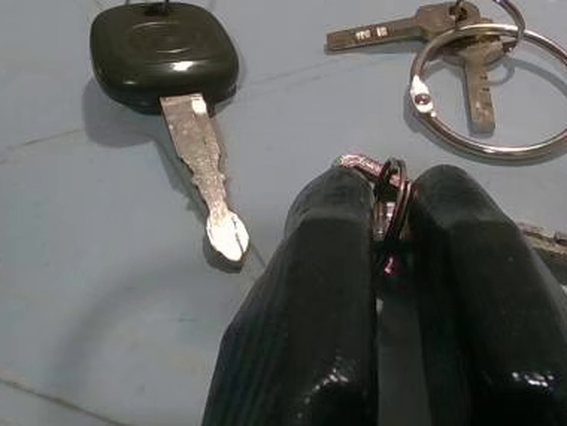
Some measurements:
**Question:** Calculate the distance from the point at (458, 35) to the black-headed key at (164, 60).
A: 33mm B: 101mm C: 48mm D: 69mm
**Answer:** D

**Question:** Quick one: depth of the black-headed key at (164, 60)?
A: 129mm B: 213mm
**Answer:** A

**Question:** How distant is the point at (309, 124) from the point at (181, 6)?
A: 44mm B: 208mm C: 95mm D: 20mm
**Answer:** A

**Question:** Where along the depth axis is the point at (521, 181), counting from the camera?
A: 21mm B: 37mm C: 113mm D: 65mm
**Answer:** C

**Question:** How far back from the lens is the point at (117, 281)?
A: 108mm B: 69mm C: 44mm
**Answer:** A

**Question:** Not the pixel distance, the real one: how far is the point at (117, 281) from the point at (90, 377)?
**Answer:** 17mm

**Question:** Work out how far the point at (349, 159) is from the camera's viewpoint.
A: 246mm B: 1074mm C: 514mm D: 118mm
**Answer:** D

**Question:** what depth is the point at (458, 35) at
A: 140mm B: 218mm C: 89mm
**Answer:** A

